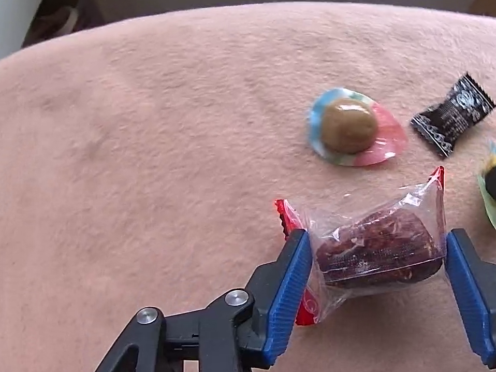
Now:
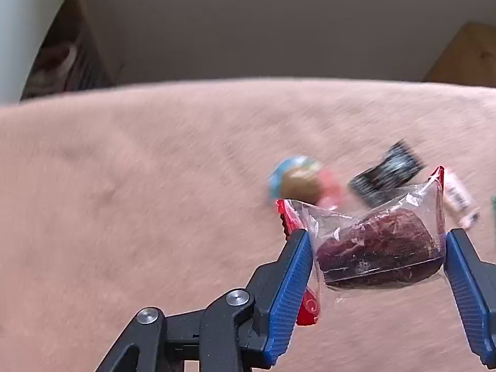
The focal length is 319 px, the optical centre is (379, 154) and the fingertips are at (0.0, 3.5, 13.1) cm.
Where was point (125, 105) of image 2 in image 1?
[118, 37]
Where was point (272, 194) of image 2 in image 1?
[312, 136]
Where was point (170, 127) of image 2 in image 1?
[174, 57]
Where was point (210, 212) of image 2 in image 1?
[227, 162]
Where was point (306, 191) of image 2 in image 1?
[356, 131]
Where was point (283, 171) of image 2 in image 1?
[324, 106]
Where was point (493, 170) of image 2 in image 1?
out of view
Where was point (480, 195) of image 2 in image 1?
out of view
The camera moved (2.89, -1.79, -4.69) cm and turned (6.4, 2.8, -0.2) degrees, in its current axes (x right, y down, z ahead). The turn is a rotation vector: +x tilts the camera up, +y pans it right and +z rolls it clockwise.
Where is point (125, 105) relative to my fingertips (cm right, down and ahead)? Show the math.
Match in image 1: (118, 37)
Lens distortion: too large to triangulate
Depth ≈ 17.9 cm
Right of the camera ≈ -18.8 cm
Down from the camera ≈ -3.6 cm
From the fingertips = (right, down, depth) − fingertips = (-18.8, -3.6, 17.9) − (0.0, 3.5, 13.1) = (-18.8, -7.1, 4.8) cm
Is that point where the fingertips would close? no
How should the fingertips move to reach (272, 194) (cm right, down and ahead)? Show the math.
Match in image 1: (312, 136)
Lens distortion: too large to triangulate
Depth ≈ 19.5 cm
Right of the camera ≈ -6.8 cm
Down from the camera ≈ 2.6 cm
From the fingertips = (right, down, depth) − fingertips = (-6.8, 2.6, 19.5) − (0.0, 3.5, 13.1) = (-6.8, -0.9, 6.4) cm
Is that point where the fingertips would close? no
